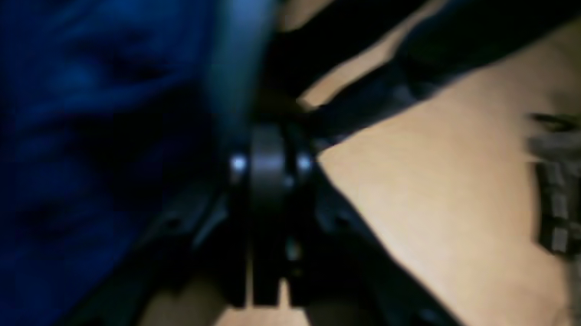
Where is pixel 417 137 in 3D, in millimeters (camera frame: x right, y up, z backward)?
(382, 75, -1295)

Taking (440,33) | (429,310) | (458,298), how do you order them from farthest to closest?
1. (458,298)
2. (440,33)
3. (429,310)

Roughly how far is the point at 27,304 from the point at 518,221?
5.131 feet

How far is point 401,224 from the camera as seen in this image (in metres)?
1.157

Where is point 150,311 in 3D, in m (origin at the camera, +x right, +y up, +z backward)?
(-0.022, -0.024, -0.064)

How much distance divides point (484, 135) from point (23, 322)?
1.548 m

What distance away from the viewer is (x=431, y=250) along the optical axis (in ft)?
3.876

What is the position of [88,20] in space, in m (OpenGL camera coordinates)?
(-0.069, 0.049, -0.143)

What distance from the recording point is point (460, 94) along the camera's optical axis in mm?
1466

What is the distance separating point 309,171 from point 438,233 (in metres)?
1.213

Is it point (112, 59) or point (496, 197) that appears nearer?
point (112, 59)

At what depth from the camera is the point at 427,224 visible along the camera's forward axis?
120.6 centimetres

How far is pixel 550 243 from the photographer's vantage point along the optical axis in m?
1.437

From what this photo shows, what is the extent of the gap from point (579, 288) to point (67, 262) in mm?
1739

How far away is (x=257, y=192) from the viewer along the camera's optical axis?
94mm

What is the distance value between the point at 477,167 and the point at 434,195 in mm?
245

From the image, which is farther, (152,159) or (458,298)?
(458,298)

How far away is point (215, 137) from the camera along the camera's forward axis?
4.81 inches

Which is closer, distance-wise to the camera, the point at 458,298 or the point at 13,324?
the point at 13,324

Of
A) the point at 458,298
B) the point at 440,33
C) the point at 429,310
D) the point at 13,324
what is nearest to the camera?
the point at 429,310

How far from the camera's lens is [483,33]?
62.8cm

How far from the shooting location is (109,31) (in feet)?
0.483

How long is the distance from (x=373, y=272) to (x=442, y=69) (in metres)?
0.706
